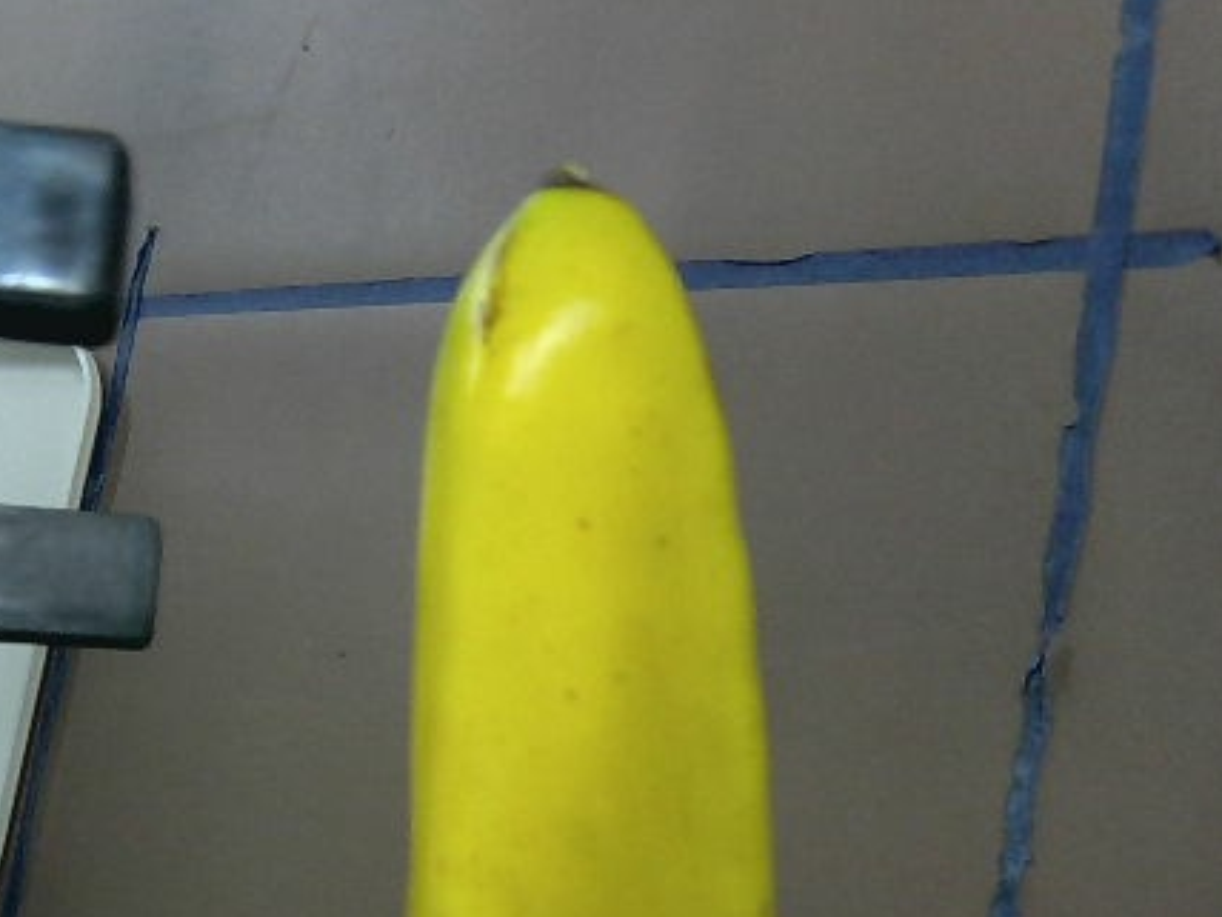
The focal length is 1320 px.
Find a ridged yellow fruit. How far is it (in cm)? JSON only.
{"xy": [592, 838], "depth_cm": 11.7}
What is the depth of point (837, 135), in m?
0.41
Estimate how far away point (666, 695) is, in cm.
12.0
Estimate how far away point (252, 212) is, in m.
0.56
